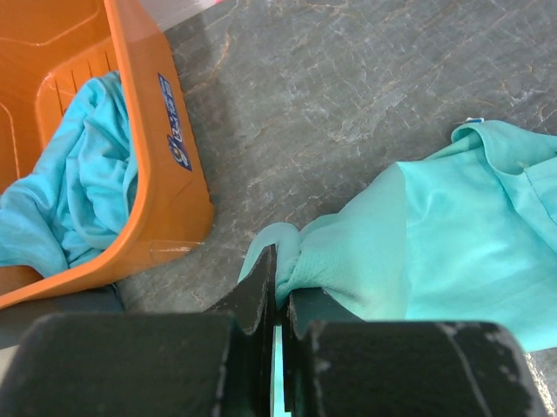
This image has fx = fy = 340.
Estimate depth: pixel (x=187, y=304). Roughly is fine. Say it as you would aloud.

four hundred thirty-one millimetres

For this image, determine the depth of pixel (x=251, y=151). Roughly is fine. Say it as you would aloud.

four hundred forty millimetres

Depth difference? pixel (x=58, y=182) vs. pixel (x=415, y=301). Roughly is fine. Say it as you would aloud.

sixty-one millimetres

Quick one: depth of pixel (x=467, y=194)? Roughly is fine. Say it as you would aloud.

three hundred thirty-five millimetres

depth check: pixel (x=260, y=29) beyond pixel (x=90, y=224)?

yes

How long would a straight line from pixel (x=58, y=182) to pixel (x=187, y=304) be? Roughly is fine. Say it as you would aloud.

two hundred seventeen millimetres

Pixel (x=415, y=301) from pixel (x=90, y=224), distance? Roughly is fine. Say it as you would aloud.

three hundred seventy millimetres

